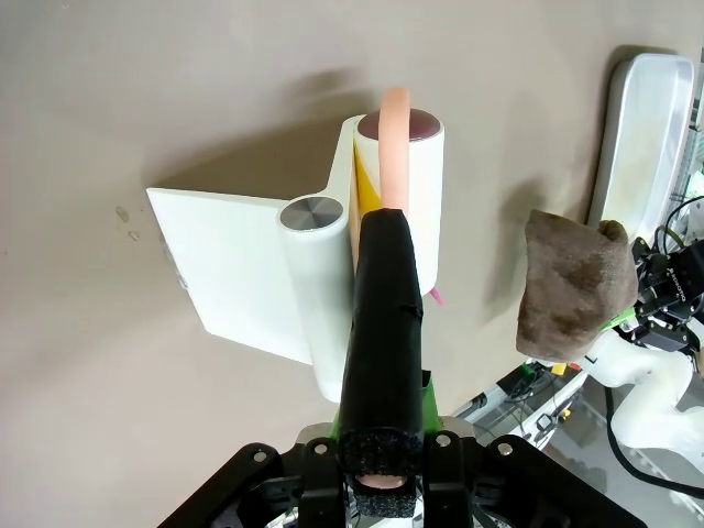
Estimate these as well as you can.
point x=334, y=351 or point x=568, y=359 farther away:
point x=568, y=359
the table seen at x=166, y=89 depth (millimetres):
160
point x=487, y=431 depth estimate (millimetres):
997
depth at point x=393, y=343 (millimetres):
105
which farther point x=513, y=26 or point x=223, y=432:
point x=223, y=432
